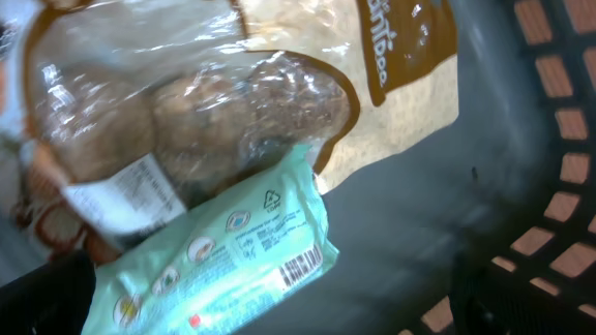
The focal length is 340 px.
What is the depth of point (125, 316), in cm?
13.3
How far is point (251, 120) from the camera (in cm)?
15.4
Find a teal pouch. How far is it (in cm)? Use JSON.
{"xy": [199, 282], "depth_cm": 13.6}
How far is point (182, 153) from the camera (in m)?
0.148
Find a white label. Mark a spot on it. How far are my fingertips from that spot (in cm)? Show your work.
Where the fingertips would meet: pixel (263, 268), depth ≈ 9.5 cm
White label: pixel (127, 204), depth ≈ 14.2 cm
Ahead = object depth - fingertip depth = 14.2 - 9.5 = 4.7 cm
Right of the fingertips ≈ -5.8 cm
Down from the fingertips ≈ -1.1 cm
Total distance = sqrt(ahead^2 + right^2 + down^2) = sqrt(4.7^2 + (-5.8)^2 + (-1.1)^2) = 7.5 cm
